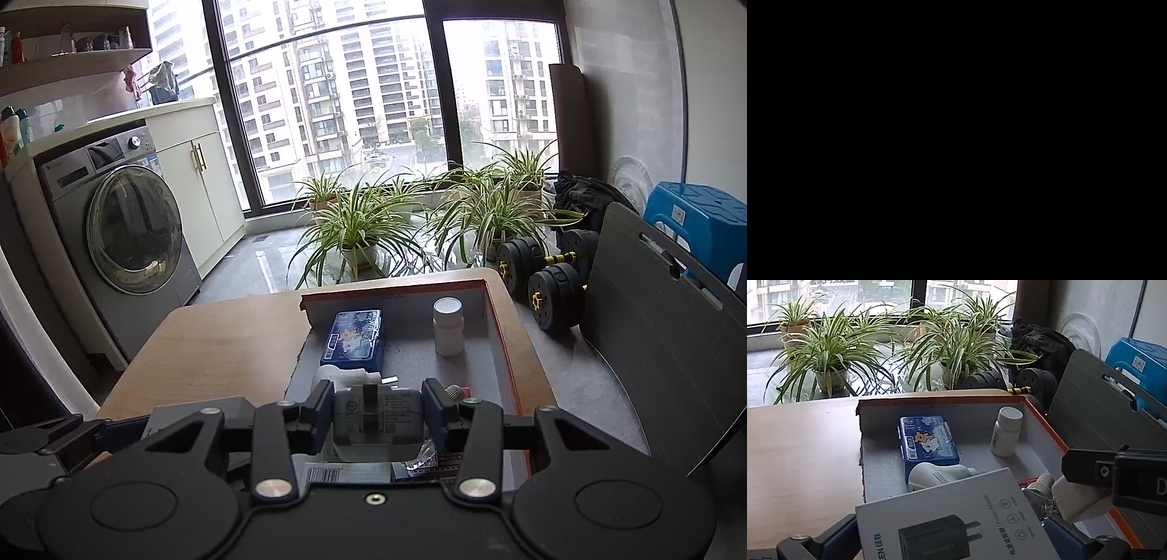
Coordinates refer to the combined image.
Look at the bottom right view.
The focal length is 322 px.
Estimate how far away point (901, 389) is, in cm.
119.9
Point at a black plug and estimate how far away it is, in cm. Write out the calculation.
Position in the image: (955, 539)
Endpoints: (901, 552), (967, 535)
Span in pixels = sqrt((967 - 901)^2 + (552 - 535)^2) = 68 px
True span ≈ 2.7 cm
Depth = focal length * true span / span in pixels = 322 * 2.7 / 68 = 12.8 cm
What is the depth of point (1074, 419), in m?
0.914
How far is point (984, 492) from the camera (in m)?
0.138
